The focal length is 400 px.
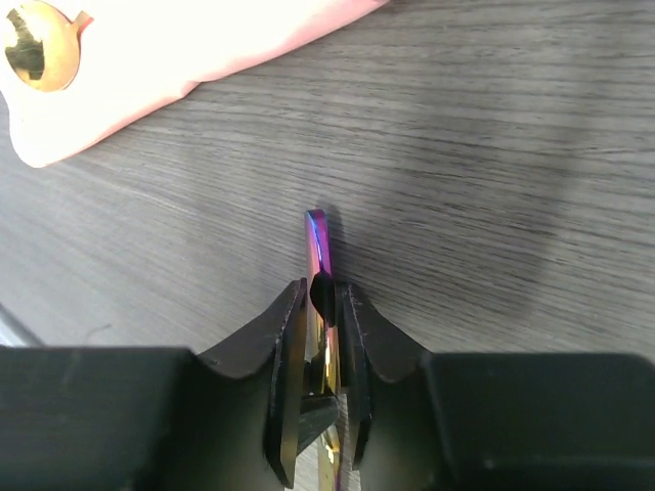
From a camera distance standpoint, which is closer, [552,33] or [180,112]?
[552,33]

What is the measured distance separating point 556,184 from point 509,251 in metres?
0.02

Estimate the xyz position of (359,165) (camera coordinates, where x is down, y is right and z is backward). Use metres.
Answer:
(-0.026, 0.010, -0.132)

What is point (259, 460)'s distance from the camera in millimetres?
69

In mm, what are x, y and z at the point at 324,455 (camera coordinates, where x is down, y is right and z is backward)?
(96, -2, -182)

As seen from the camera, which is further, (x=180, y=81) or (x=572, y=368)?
(x=180, y=81)

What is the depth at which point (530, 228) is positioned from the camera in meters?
0.11

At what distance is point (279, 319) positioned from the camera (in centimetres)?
10.5

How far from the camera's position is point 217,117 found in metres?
0.16

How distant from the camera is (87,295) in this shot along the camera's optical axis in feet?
1.01

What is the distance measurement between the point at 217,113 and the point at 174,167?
0.04 m

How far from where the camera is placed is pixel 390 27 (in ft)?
0.36

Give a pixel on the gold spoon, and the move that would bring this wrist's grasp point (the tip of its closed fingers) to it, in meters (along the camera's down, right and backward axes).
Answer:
[36,46], offset (-0.110, -0.134, -0.035)

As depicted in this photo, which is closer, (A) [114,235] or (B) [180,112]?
(B) [180,112]

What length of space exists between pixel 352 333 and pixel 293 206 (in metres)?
0.07

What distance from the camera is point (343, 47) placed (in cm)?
12.1

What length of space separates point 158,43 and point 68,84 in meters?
0.09

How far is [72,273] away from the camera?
31.4cm
